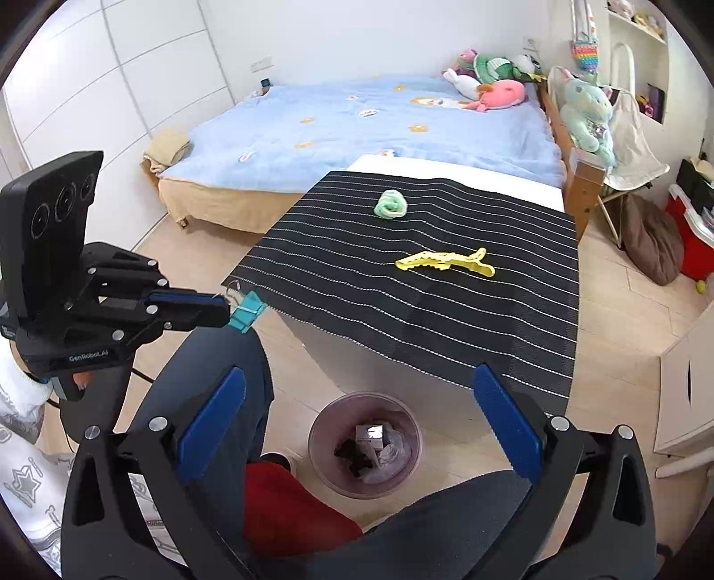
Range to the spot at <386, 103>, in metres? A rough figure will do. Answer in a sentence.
The spot at <386, 103> appears at a camera distance of 1.00 metres.
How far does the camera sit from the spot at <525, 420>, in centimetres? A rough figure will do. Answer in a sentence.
The distance from the camera to the spot at <525, 420> is 7 centimetres.
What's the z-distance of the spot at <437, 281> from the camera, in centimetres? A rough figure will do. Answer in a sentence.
The distance from the camera to the spot at <437, 281> is 28 centimetres.
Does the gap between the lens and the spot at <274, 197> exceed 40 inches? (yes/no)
no
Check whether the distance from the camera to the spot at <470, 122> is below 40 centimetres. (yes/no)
no
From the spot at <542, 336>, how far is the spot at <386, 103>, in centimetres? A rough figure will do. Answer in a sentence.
Taking depth into account, the spot at <542, 336> and the spot at <386, 103> are 116 centimetres apart.
